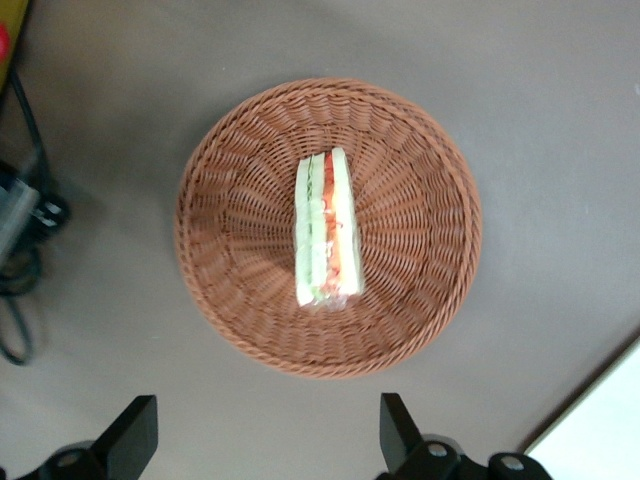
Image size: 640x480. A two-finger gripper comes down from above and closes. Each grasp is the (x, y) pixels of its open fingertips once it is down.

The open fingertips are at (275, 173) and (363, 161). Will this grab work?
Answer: No

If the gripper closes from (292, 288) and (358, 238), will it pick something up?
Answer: Yes

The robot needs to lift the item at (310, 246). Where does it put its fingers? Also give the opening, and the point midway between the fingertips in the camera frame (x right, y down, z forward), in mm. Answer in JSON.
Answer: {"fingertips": [[276, 250], [374, 238]], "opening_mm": 83, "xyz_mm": [2, -1, 325]}

